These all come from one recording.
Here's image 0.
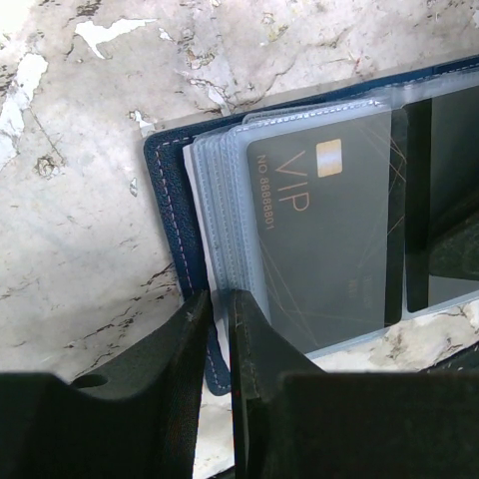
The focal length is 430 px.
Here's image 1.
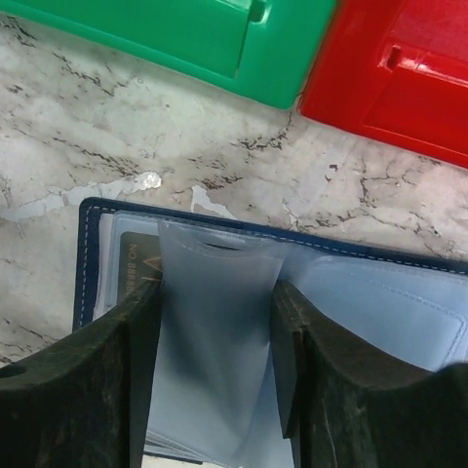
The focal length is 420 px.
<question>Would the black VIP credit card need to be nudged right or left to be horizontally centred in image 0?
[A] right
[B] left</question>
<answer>[B]</answer>
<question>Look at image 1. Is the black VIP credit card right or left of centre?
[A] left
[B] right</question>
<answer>[A]</answer>
